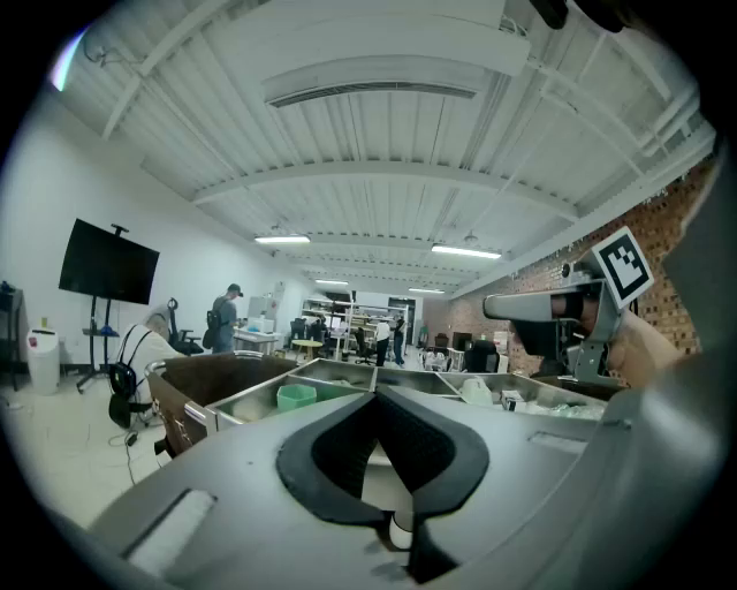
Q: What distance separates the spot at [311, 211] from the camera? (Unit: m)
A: 2.64 meters
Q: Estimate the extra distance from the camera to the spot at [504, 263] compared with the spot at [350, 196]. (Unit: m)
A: 0.96 meters
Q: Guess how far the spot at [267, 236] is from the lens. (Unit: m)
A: 2.81 meters
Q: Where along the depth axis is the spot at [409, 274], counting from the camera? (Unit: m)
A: 4.41 meters
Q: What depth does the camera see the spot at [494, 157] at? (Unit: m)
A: 1.25 meters
